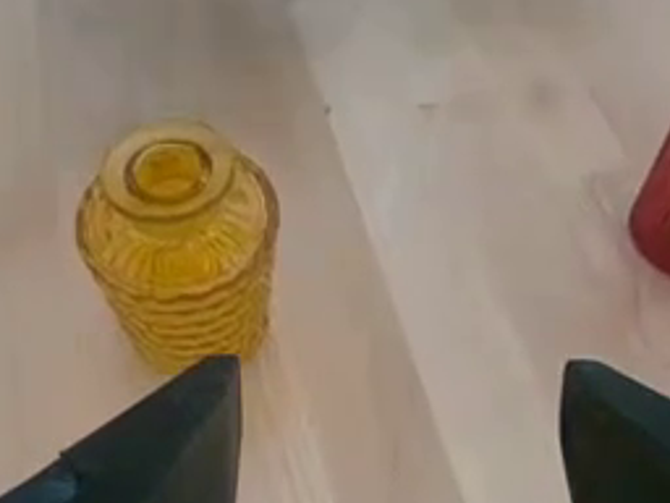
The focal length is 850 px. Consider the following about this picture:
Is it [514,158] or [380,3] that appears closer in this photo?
[514,158]

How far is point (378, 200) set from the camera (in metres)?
0.41

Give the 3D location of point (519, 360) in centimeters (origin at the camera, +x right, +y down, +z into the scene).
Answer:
(7.8, 4.6, 35.9)

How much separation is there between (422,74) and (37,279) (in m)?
0.23

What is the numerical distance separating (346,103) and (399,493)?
0.21m

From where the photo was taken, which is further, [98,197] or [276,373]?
[276,373]

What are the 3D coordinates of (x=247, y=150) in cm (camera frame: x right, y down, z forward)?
(-4.4, -5.0, 42.4)

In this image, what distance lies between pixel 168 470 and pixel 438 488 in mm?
269

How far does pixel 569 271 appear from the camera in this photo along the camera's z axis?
0.39 metres

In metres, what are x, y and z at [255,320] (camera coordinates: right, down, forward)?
(-0.032, 0.027, 0.334)

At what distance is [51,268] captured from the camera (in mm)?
379

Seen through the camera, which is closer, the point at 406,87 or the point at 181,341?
the point at 181,341

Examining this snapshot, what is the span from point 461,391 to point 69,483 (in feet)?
0.96

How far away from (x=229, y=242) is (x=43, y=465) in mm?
122

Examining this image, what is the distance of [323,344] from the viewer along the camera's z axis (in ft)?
1.18

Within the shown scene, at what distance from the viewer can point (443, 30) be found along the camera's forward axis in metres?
0.48

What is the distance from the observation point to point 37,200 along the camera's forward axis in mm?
401

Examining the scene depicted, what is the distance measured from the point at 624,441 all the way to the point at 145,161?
22.9 centimetres

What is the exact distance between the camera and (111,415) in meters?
0.34

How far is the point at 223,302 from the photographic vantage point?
0.30m

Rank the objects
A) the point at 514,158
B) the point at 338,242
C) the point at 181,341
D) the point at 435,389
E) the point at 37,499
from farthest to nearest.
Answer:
the point at 514,158 → the point at 338,242 → the point at 435,389 → the point at 181,341 → the point at 37,499

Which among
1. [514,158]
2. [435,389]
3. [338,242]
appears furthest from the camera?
[514,158]

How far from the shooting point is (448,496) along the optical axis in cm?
32.4
